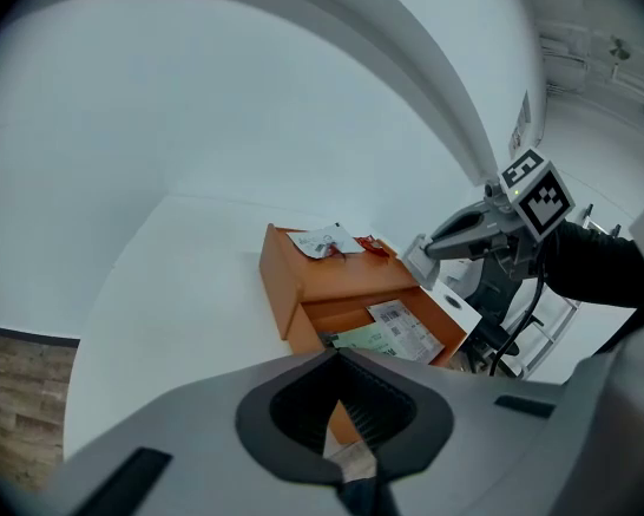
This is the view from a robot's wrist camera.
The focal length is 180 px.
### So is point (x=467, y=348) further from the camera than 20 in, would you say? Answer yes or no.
Yes

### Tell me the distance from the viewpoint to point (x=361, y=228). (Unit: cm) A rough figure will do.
~74 cm

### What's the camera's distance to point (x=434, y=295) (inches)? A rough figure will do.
~17 in

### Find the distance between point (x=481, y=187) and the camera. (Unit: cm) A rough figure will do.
~107 cm

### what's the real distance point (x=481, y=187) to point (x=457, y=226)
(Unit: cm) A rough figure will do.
~147 cm

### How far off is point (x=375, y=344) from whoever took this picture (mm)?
~212 mm

